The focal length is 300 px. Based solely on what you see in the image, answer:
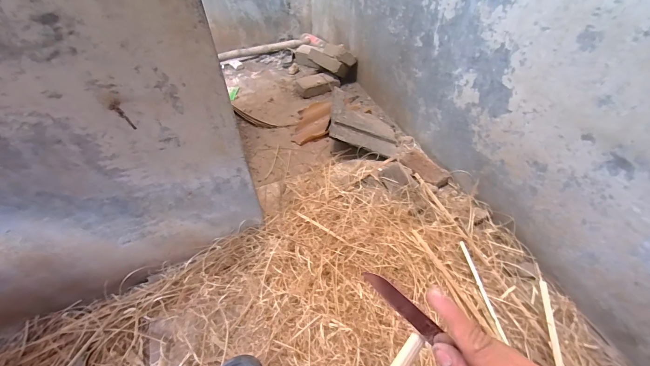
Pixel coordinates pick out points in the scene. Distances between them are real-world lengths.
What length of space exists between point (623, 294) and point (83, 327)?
4.265 ft

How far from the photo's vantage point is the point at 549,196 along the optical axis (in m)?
0.79

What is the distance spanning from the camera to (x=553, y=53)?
0.69 m

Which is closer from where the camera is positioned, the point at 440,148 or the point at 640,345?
the point at 640,345

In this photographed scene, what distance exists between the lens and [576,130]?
686 mm

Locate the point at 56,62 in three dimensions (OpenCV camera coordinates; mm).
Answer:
(-400, -179, 452)

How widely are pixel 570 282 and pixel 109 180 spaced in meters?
1.14

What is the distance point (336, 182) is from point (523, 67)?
25.27 inches

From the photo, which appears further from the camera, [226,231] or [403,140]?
[403,140]

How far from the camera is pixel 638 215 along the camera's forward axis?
2.042 ft

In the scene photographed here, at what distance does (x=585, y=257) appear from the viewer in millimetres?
719

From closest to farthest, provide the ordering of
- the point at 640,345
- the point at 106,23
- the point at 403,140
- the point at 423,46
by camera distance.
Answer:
the point at 106,23 < the point at 640,345 < the point at 423,46 < the point at 403,140

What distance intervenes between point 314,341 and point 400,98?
38.20 inches

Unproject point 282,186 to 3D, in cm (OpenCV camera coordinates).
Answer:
(-15.7, 1.3, 111.8)

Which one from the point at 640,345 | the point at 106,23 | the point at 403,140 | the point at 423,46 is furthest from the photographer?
the point at 403,140

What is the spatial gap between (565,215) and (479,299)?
0.30 metres

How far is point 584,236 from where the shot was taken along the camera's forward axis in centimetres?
71.2

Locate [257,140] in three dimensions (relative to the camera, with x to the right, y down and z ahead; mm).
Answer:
(-290, -182, 1298)

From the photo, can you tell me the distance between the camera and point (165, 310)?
80.7 centimetres

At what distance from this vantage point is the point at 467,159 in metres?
1.01

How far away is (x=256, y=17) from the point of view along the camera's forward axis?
1.77 meters

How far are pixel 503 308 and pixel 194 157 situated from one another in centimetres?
86.2

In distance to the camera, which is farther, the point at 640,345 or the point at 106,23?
the point at 640,345
